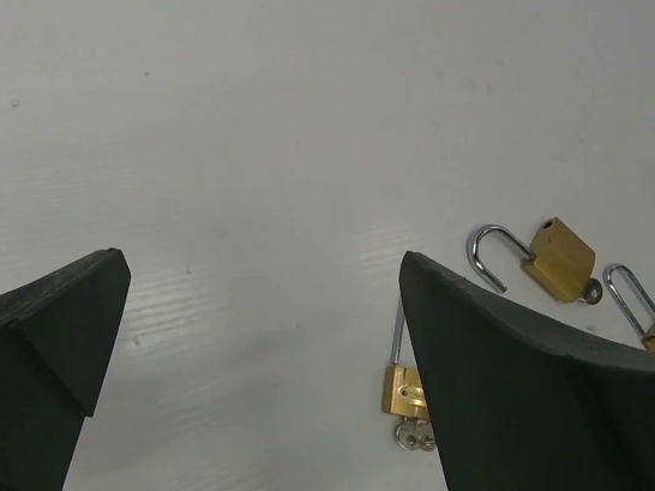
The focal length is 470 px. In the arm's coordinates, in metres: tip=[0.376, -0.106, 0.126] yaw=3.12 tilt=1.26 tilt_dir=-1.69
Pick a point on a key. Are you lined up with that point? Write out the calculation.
Key: at (592, 292)
Spot straight below the gripper: (204, 309)
Offset right in the picture ≈ 0.272 m
Offset up in the picture ≈ 0.024 m
Picture right, in the arm's axes = (cos(yaw), sin(yaw)) = (cos(3.12), sin(3.12)) = (-1.000, 0.022)
Picture up, in the arm's axes = (-sin(yaw), cos(yaw)) = (-0.022, -1.000)
Move = offset right × picture right + offset up × picture up = 0.272 × (-1.000, 0.022) + 0.024 × (-0.022, -1.000) = (-0.273, -0.018) m
New position = tip + move = (0.376, -0.106) + (-0.273, -0.018) = (0.103, -0.124) m
Distance to move = √((-0.273)² + (-0.018)²) = 0.274 m
Lined up (within 0.02 m)? 0.274 ≥ 0.02, so no
